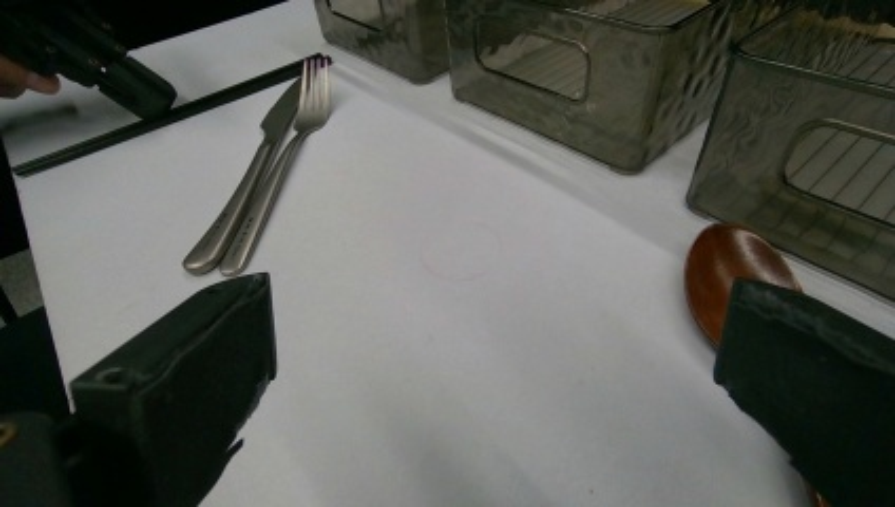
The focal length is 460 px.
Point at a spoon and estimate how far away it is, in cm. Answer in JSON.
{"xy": [731, 254], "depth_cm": 17.8}
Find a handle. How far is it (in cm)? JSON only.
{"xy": [199, 260], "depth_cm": 23.1}
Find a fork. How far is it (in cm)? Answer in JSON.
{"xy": [311, 115], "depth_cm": 32.8}
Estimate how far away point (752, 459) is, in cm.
14.2
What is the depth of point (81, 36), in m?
0.310
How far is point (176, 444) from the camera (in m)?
0.059
